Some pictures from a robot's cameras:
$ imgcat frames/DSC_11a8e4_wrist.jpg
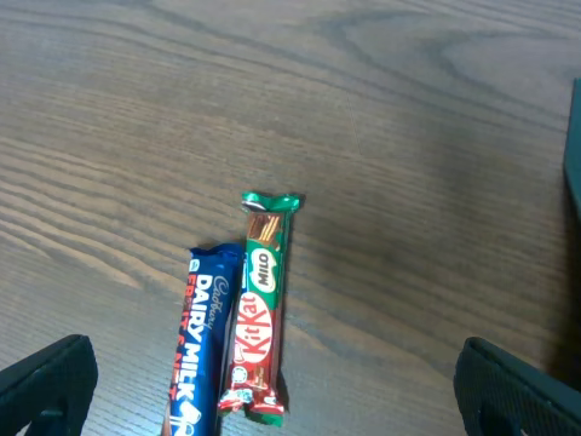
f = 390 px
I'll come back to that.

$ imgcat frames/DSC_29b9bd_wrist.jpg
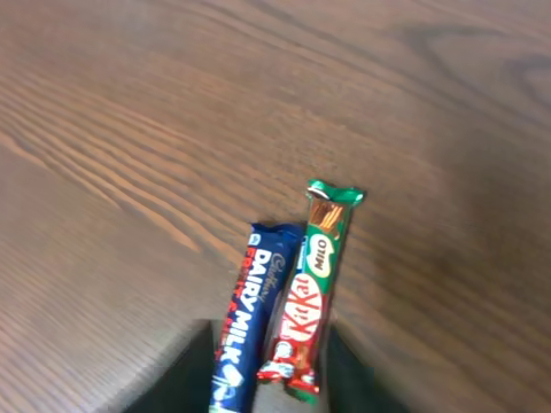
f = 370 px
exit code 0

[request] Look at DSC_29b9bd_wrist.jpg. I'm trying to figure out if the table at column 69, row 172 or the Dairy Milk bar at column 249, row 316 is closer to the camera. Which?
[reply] The Dairy Milk bar.
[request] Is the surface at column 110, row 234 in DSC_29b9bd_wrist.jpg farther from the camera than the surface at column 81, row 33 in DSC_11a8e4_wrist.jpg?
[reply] Nope.
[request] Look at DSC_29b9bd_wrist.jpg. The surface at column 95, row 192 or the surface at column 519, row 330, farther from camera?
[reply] The surface at column 95, row 192.
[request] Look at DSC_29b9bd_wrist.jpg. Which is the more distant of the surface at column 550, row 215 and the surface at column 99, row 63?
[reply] The surface at column 99, row 63.
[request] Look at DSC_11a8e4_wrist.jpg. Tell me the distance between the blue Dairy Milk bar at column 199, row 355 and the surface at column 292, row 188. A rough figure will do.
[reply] Approximately 0.13 metres.
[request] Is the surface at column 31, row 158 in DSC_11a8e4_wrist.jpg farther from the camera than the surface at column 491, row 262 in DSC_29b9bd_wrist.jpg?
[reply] Yep.
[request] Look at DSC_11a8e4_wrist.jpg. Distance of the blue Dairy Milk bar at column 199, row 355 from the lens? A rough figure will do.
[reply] Approximately 0.23 metres.
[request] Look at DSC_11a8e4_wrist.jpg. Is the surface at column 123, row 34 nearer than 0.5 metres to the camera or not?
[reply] Yep.
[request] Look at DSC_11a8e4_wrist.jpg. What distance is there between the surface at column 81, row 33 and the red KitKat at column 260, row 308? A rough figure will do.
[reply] Approximately 0.30 metres.
